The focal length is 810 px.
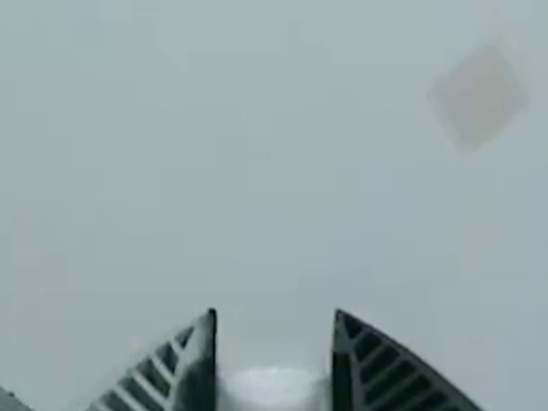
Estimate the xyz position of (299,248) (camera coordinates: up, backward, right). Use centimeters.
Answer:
(-2.9, -54.6, 1.8)

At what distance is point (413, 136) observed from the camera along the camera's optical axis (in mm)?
523

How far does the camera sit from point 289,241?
54.4 cm

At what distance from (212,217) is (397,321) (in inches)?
6.08

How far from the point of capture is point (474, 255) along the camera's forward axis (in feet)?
1.845

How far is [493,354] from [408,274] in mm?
99

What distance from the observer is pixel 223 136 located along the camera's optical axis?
51.4 centimetres

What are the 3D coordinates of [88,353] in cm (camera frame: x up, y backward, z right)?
(-10.1, -55.8, -12.7)

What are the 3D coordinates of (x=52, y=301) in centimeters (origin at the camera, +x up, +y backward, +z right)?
(-6.4, -54.2, -14.6)

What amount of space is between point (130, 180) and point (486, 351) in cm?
28.7

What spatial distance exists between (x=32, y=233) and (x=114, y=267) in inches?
2.19

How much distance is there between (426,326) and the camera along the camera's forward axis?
1.896ft

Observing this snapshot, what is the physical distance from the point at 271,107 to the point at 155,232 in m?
0.113

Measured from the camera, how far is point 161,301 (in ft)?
1.819

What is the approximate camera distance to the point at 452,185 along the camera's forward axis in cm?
54.1

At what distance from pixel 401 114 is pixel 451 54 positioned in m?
0.049

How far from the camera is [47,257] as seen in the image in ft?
1.748

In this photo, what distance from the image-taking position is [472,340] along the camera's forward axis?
1.924 ft
